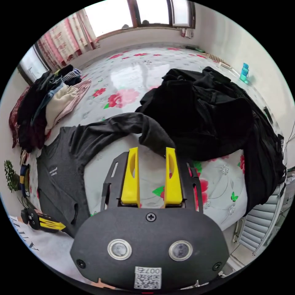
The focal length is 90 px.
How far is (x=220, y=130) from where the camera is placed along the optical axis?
0.831 ft

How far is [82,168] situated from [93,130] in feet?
0.554

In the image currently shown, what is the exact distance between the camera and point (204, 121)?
234mm

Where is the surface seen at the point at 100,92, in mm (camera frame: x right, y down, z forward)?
(-309, -378, 434)

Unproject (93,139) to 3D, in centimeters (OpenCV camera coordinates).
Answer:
(-23.2, -4.5, 32.1)

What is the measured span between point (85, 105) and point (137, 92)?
342 millimetres

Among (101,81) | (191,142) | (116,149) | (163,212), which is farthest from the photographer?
(101,81)

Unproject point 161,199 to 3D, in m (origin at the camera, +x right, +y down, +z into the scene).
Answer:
(0.041, 0.152, 0.242)

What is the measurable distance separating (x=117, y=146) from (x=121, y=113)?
15.9 cm

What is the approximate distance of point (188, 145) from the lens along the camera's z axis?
0.798ft

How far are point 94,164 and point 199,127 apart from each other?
39.7 cm

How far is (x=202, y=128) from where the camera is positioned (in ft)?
0.802

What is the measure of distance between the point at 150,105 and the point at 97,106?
13.02 inches

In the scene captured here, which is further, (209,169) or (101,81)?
(101,81)

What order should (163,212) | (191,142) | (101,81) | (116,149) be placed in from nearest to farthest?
(163,212)
(191,142)
(116,149)
(101,81)

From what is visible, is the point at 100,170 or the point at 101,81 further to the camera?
the point at 101,81

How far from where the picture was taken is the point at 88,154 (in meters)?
0.294

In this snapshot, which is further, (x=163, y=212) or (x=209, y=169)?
(x=209, y=169)

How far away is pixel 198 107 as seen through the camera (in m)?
0.235

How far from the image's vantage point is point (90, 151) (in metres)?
0.295

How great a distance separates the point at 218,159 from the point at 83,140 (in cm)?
55.5

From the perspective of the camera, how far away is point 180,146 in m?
0.252

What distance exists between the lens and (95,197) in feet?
0.835
